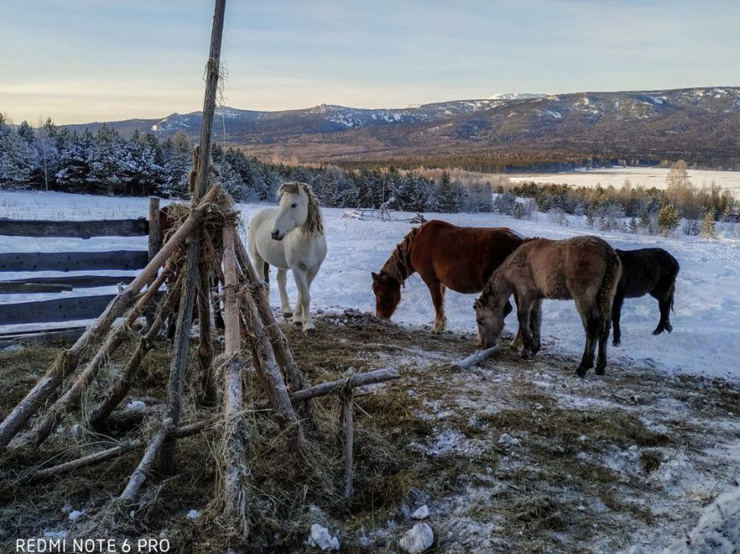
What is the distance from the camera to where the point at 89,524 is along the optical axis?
3175 millimetres

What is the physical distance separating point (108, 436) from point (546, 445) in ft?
12.2

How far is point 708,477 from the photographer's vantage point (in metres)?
4.08

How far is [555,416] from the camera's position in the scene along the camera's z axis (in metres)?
5.25

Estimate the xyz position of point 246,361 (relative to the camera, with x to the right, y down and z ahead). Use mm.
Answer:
(-894, 610, 3814)

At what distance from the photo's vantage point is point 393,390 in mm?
5849

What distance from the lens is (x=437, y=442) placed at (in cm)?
463

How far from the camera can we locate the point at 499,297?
8.11m

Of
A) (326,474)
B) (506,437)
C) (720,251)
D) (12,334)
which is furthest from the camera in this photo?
(720,251)

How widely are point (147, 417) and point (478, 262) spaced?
239 inches

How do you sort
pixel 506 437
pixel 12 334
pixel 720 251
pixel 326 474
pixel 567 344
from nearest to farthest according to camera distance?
pixel 326 474
pixel 506 437
pixel 12 334
pixel 567 344
pixel 720 251

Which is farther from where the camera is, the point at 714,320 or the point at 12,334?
the point at 714,320

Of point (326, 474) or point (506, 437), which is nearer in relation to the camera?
point (326, 474)

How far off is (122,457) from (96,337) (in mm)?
921

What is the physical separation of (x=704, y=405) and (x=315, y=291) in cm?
795

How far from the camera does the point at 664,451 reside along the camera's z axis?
453cm

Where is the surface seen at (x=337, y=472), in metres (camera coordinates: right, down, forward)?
(-0.24, 1.43, 3.91)

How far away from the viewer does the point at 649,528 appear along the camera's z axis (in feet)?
11.1

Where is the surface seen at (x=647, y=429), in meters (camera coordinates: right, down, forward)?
(2.64, 1.45, 5.08)

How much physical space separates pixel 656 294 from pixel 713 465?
536 cm

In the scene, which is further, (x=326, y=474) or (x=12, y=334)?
(x=12, y=334)

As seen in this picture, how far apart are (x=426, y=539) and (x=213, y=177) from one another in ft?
10.4

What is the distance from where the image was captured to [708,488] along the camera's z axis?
12.8 ft
